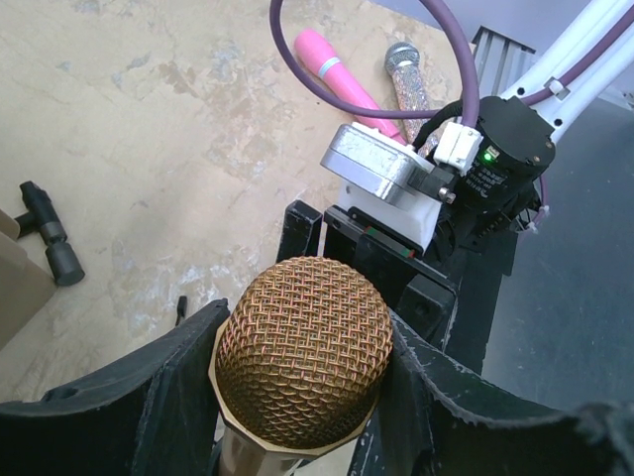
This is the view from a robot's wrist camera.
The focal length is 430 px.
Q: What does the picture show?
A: A robot gripper holds a copper-headed microphone above a beige surface, with another robot arm nearby.
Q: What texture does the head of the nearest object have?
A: A woven metal mesh
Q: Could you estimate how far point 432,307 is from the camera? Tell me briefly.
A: The range from the camera to point 432,307 is 0.21 metres.
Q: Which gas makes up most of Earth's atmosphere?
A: Nitrogen
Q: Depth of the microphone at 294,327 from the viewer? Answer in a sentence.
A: The camera's distance to the microphone at 294,327 comes out to 0.10 metres.
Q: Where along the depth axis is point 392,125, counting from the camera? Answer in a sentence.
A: As far as I can tell, point 392,125 is 0.59 metres from the camera.
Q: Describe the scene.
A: A black gripper holds a microphone with a copper-coloured mesh head close to the camera. Beyond it is a worn beige surface with a pink microphone, a glittery one and a small black object lying on it. Another robot arm with a camera, a purple cable and white tubes reaches in from the upper right.
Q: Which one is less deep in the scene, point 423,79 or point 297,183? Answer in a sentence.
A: Weighing point 423,79 against point 297,183 for camera distance, the nearer is point 297,183.
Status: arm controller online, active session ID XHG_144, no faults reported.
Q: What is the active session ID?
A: The active session ID is XHG_144.
